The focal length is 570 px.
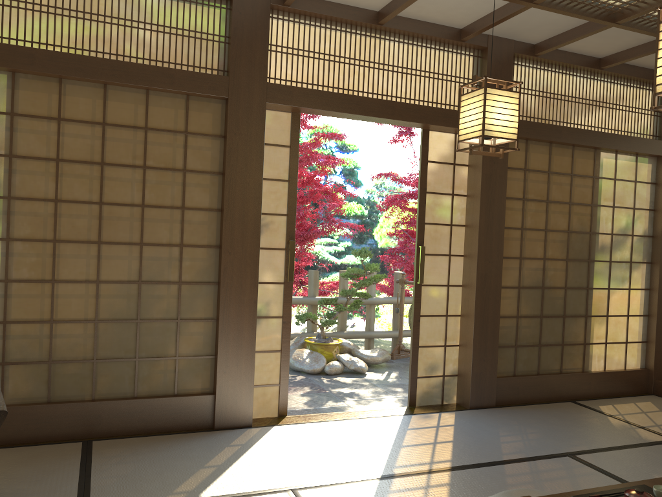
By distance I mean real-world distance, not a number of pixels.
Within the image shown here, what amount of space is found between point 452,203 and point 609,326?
77.7 inches

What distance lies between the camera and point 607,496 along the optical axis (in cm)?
227

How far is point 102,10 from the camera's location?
141 inches

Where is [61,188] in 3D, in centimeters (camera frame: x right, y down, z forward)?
(-167, -37, 354)

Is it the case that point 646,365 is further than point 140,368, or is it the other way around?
point 646,365

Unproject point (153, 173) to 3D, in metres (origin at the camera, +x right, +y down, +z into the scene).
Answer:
(-1.16, -0.49, 3.74)

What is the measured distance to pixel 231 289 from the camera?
3864mm

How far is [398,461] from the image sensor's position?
345 centimetres

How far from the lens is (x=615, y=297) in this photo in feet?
17.3

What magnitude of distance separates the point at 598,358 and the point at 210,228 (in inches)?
146

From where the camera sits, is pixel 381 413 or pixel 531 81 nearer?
pixel 381 413

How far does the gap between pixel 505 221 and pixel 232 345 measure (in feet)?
8.14

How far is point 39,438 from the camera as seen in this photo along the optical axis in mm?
3504

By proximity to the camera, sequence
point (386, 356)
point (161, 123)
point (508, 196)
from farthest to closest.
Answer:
point (386, 356) > point (508, 196) > point (161, 123)

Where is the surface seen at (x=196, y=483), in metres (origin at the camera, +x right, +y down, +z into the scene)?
(-0.71, 1.23, 3.01)

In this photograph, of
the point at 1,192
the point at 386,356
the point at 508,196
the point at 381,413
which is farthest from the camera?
the point at 386,356

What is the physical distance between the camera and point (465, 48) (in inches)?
181

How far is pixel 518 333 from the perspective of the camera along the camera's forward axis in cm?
488

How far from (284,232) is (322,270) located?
673 cm

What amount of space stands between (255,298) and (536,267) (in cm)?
250

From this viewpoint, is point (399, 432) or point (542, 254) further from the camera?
point (542, 254)

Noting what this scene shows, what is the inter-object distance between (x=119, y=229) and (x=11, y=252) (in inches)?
24.7

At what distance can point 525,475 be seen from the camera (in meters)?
3.31
